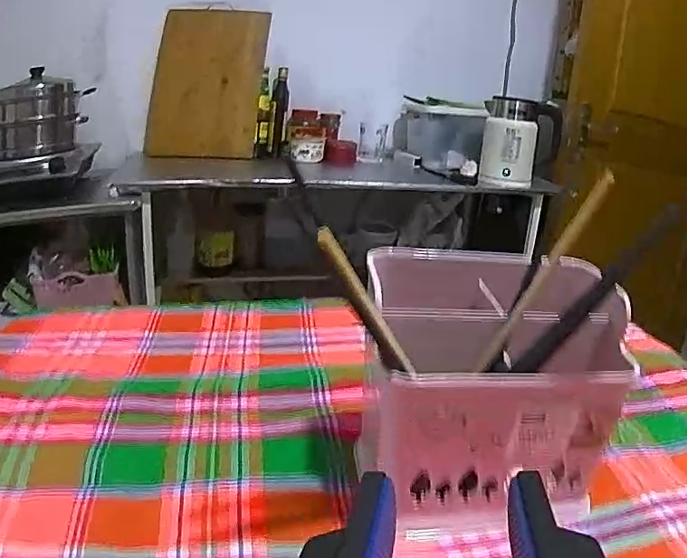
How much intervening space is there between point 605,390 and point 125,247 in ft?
3.920

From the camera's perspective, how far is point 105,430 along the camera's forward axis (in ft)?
1.209

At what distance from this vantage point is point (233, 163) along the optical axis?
4.904ft

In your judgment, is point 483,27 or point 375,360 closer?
point 375,360

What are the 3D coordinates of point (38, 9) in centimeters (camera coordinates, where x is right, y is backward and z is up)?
(-94.8, -134.2, 81.4)

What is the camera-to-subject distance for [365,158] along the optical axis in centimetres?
166.3

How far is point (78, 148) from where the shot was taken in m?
1.306

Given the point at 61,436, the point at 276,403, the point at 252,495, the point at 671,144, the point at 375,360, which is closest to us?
the point at 375,360

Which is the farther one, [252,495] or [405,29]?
[405,29]

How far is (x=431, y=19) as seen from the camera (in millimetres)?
1643

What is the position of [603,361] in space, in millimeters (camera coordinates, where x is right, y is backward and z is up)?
(156, -307, -48)

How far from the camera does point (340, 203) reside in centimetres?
170.4

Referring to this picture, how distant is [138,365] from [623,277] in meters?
0.404

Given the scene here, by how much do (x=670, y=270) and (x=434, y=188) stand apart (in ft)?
3.568

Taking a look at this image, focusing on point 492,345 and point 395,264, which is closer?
point 492,345

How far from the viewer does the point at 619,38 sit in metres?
1.425

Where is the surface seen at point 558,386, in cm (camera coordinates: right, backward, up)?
(11.0, -26.7, -5.5)

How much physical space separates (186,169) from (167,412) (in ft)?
3.477

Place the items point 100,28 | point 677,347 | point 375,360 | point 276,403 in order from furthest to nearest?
1. point 677,347
2. point 100,28
3. point 276,403
4. point 375,360

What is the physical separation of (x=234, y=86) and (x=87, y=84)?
1.508ft

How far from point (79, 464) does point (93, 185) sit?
1068 mm

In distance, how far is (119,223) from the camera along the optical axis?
49.22 inches

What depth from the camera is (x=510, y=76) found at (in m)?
1.771
